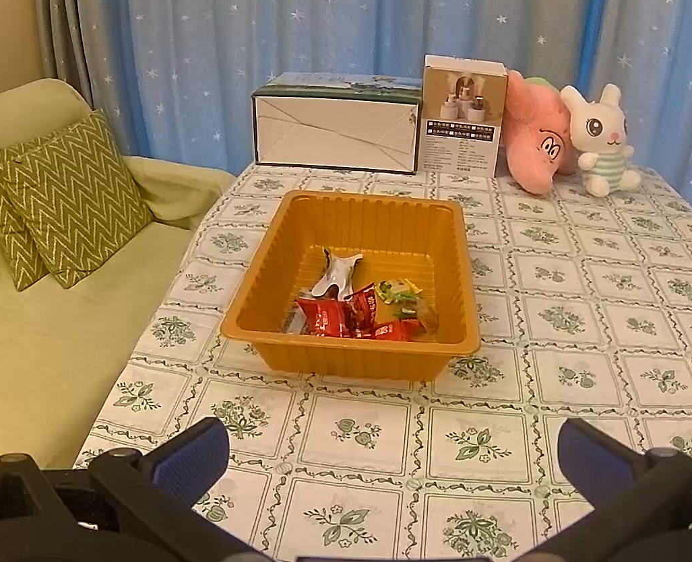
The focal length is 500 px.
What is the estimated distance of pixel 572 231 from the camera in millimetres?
668

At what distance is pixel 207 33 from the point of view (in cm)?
119.5

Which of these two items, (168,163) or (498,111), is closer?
(498,111)

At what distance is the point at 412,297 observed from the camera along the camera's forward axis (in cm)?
52.6

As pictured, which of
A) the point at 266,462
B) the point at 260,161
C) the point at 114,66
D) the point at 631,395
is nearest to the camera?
the point at 266,462

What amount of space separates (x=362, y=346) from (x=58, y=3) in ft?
5.107

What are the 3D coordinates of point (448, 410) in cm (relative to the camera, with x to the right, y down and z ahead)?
(8.7, 11.1, 41.6)

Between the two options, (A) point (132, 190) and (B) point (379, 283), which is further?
(A) point (132, 190)

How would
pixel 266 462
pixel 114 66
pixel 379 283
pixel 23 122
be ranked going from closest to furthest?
pixel 266 462, pixel 379 283, pixel 23 122, pixel 114 66

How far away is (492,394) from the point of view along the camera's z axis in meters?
0.431

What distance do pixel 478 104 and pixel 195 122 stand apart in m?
0.906

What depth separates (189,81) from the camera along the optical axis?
1.294m

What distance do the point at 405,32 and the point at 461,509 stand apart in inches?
39.86

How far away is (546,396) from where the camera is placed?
425 mm

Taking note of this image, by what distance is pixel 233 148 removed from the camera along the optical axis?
4.469ft

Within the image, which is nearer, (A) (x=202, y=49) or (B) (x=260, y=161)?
(B) (x=260, y=161)

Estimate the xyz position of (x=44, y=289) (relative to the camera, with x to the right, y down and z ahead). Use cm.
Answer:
(-76.5, 1.3, 111.0)

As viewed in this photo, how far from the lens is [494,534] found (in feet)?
1.040

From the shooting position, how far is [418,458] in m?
0.377

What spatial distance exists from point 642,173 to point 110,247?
1.266 metres

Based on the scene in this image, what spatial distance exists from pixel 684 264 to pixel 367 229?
1.489 ft

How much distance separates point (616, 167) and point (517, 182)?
0.579 ft

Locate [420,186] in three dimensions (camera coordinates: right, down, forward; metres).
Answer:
(0.115, -0.148, 0.774)
